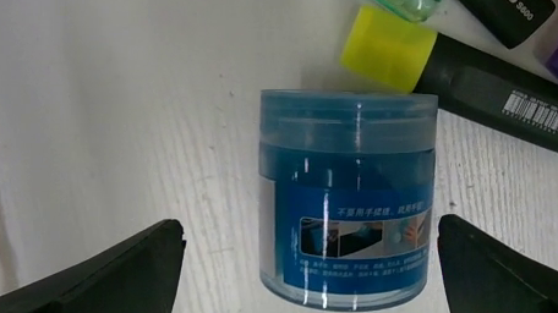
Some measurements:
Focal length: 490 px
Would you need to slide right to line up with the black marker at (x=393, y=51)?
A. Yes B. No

A

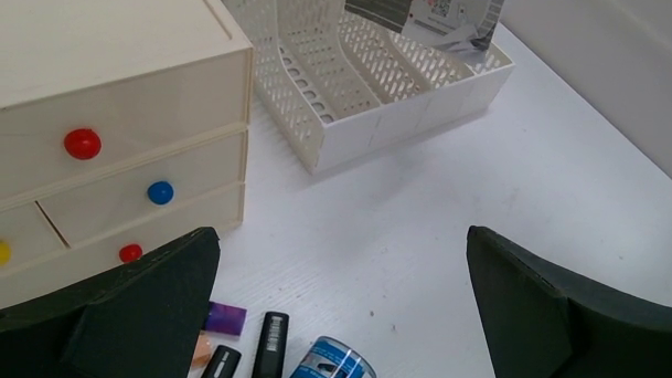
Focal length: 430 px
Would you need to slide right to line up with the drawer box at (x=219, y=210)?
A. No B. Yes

A

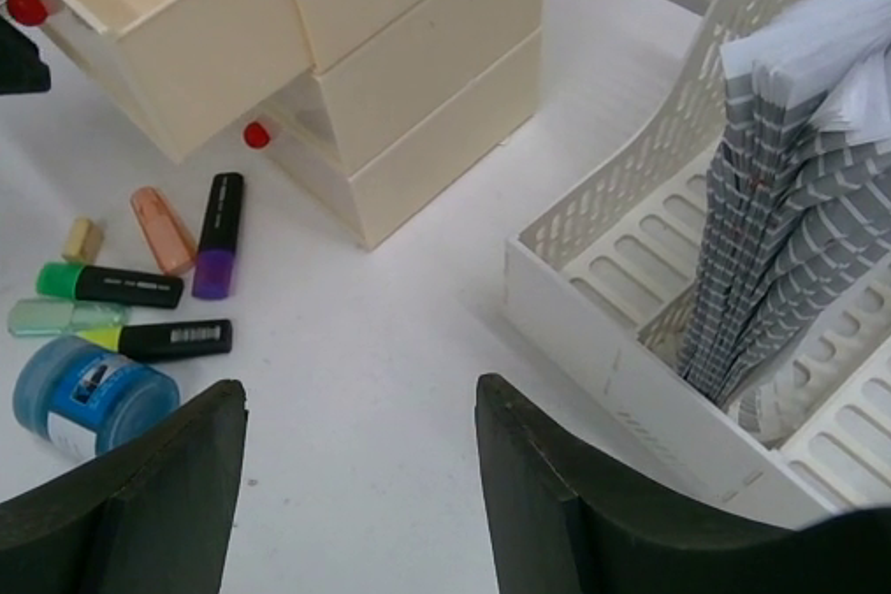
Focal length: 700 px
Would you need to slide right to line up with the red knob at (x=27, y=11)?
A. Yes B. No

B

